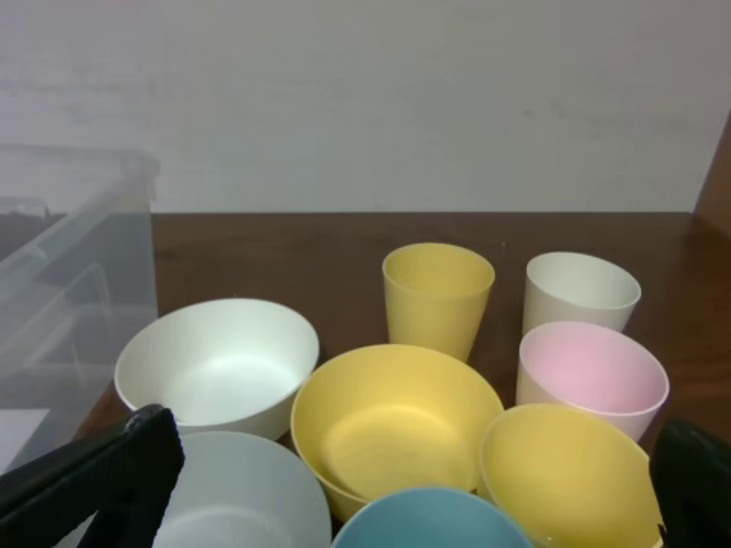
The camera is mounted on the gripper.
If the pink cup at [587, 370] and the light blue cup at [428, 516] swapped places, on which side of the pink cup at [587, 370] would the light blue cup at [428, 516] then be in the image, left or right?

right

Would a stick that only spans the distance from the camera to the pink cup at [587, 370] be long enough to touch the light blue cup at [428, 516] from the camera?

yes

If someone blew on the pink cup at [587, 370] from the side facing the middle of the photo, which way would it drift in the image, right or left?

right

